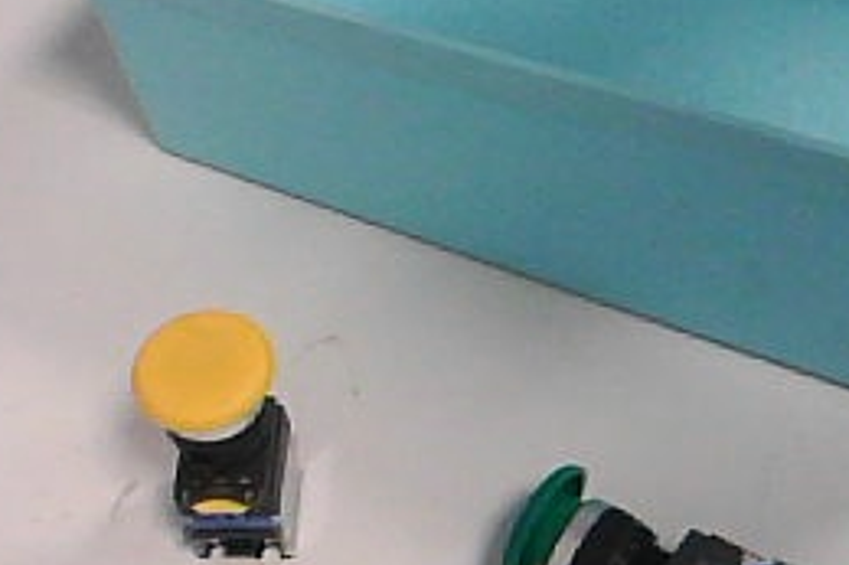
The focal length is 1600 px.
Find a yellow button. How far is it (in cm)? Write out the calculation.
Location: (204, 370)
Opposite edges: (135, 373), (272, 373)
Size in pixels = 272 − 135 = 137 px
Actual size ≈ 3.6 cm
Distance = focal length × actual size / size in pixels = 1600 × 3.6 / 137 = 42.0 cm
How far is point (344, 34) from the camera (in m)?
0.445
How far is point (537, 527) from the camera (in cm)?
41.3
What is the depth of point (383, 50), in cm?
44.2
